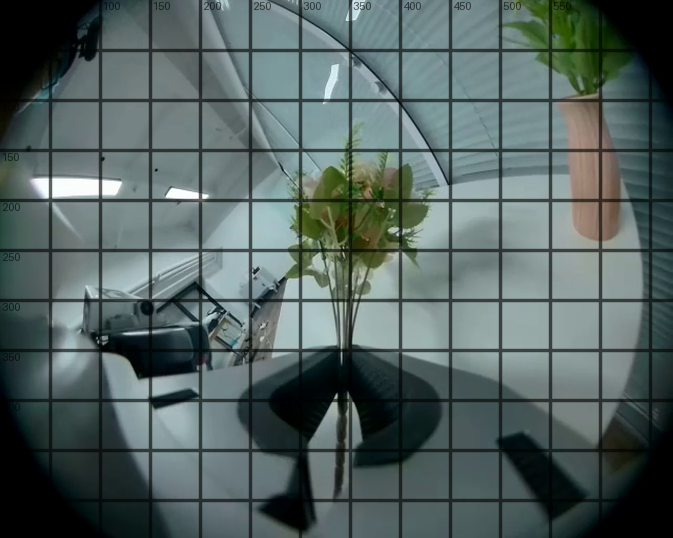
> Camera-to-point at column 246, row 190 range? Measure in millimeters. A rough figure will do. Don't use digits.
Three thousand two hundred forty-three millimetres
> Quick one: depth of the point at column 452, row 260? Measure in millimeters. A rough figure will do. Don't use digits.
One hundred ninety-seven millimetres
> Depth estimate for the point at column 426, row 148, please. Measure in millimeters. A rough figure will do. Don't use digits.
Three hundred forty-six millimetres
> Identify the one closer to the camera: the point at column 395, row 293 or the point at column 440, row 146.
The point at column 395, row 293
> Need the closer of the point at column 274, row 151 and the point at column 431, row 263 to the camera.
The point at column 431, row 263
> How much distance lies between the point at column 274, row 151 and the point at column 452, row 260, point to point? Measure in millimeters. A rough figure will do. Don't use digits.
Three thousand one hundred seven millimetres
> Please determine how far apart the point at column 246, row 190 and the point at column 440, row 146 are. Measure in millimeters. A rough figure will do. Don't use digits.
Four thousand one hundred twenty-three millimetres
